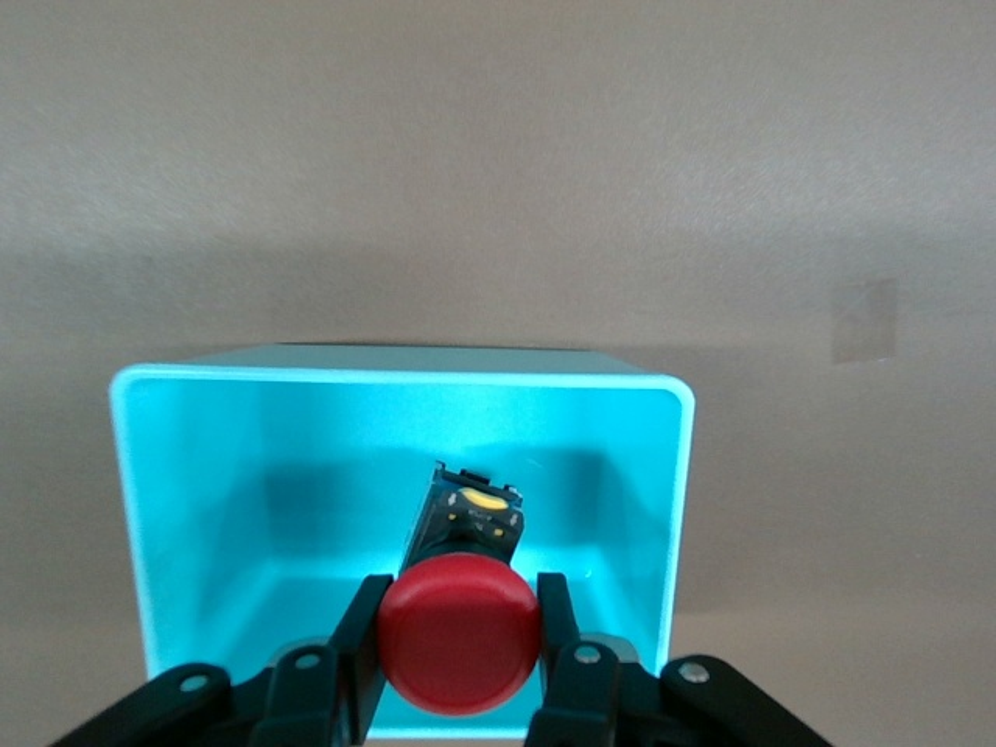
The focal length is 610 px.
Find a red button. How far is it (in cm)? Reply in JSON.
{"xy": [458, 621], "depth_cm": 13.4}
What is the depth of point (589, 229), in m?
0.207
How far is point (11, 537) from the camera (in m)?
0.226
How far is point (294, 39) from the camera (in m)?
0.191
